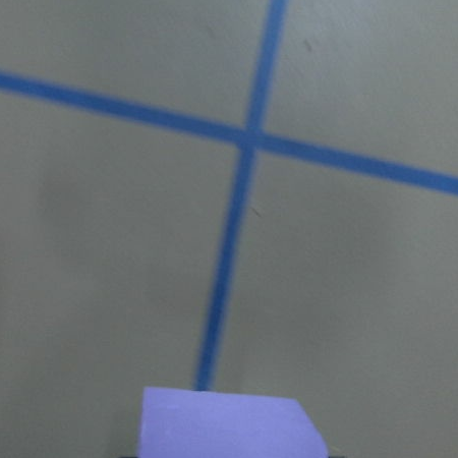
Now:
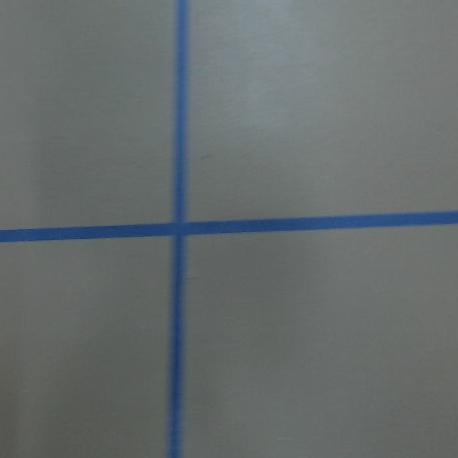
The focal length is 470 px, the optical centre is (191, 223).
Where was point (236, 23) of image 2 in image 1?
out of view
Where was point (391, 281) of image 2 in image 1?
out of view
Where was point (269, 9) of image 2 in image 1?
out of view
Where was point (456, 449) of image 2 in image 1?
out of view
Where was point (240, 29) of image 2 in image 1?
out of view
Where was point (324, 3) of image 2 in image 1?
out of view
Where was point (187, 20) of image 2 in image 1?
out of view
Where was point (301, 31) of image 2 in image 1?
out of view
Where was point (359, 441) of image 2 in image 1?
out of view
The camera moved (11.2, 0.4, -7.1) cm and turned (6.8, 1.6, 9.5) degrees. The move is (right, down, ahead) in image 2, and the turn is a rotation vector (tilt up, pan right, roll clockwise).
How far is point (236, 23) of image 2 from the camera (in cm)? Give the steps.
In image 1: out of view, so can't triangulate
Depth ≈ 39.1 cm
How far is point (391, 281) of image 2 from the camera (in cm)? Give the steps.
In image 1: out of view, so can't triangulate
Depth ≈ 35.9 cm
